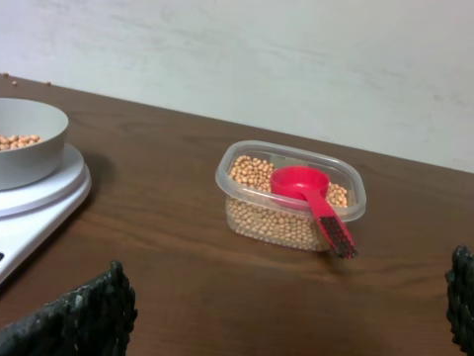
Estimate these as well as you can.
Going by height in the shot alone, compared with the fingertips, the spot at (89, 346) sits lower.
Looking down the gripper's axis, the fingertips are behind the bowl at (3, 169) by 17.0 cm.
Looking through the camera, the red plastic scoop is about 36.1 cm away.
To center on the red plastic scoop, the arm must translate right.
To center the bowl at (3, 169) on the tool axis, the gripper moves 23.4 cm to the left and 3.4 cm down.
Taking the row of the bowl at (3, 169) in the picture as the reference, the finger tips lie below it.
